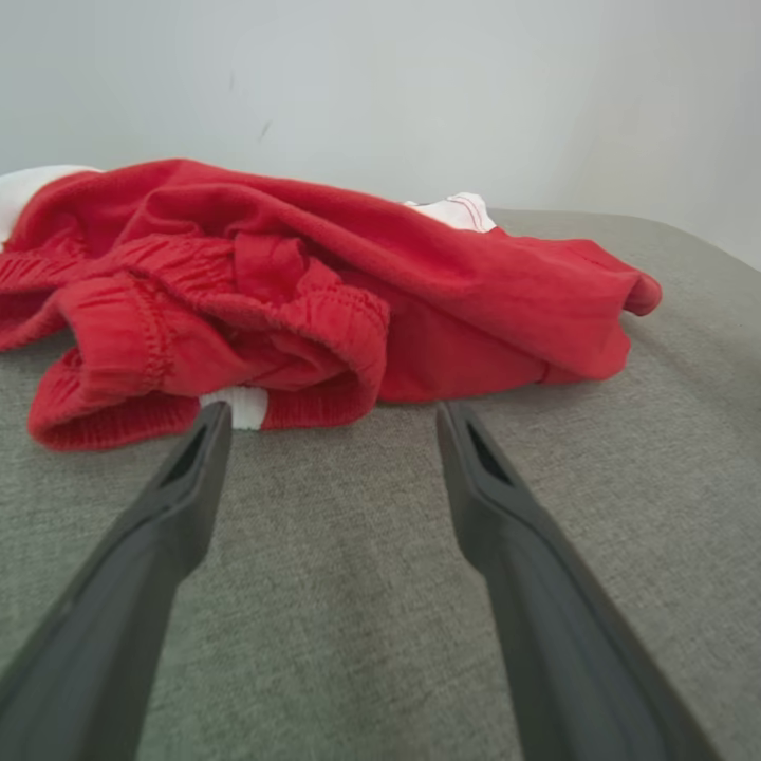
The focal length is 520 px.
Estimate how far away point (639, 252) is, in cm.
43.4
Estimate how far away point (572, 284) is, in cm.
15.9
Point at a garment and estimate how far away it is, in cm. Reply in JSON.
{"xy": [283, 297], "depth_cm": 13.3}
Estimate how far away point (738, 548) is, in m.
0.170
